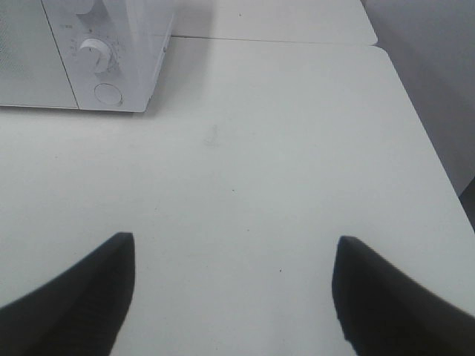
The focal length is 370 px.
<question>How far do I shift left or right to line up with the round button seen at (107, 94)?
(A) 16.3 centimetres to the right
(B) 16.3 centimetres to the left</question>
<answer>B</answer>
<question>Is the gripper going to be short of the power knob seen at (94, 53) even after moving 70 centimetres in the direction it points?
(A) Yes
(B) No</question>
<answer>B</answer>
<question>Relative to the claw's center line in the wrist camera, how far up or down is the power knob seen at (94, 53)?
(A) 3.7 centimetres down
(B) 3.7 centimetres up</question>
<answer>B</answer>
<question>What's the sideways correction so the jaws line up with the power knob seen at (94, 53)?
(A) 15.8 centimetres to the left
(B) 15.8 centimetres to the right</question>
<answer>A</answer>
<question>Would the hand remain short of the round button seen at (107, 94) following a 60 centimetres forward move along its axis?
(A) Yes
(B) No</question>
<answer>B</answer>
